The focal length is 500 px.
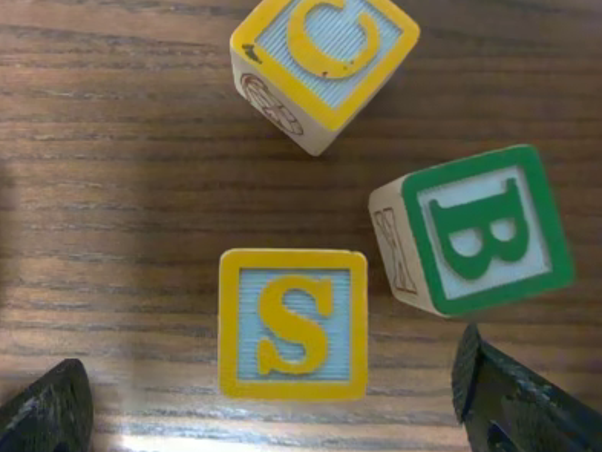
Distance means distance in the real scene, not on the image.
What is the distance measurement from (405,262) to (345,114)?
3.5 cm

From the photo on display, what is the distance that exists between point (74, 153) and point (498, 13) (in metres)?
0.121

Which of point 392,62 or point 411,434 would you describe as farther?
point 411,434

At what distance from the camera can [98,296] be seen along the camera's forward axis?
0.126m

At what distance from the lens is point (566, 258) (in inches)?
4.12

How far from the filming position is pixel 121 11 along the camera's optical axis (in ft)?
0.425

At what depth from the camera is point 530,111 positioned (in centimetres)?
13.8

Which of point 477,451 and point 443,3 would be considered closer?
point 477,451

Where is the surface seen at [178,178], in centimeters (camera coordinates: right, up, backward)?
(-3.2, 1.3, -12.9)

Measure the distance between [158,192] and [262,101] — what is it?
1.42 inches

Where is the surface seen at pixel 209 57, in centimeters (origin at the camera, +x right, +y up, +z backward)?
(-2.5, 4.5, -13.1)

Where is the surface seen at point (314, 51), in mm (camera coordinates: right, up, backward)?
(3, 36, -103)

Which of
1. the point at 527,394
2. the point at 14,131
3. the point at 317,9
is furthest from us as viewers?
the point at 14,131

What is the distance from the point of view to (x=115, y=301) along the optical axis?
0.126 m

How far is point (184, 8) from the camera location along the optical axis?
0.131 m

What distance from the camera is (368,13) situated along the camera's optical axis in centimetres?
10.5

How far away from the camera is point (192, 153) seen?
13.0 cm

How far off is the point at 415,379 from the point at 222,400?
5.0 centimetres

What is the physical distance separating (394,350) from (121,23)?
11.3 centimetres

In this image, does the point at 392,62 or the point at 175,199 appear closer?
the point at 392,62

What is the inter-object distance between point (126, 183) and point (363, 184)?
6.3cm

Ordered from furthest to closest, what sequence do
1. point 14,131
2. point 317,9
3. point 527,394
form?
point 14,131 > point 317,9 > point 527,394

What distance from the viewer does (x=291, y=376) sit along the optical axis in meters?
0.099
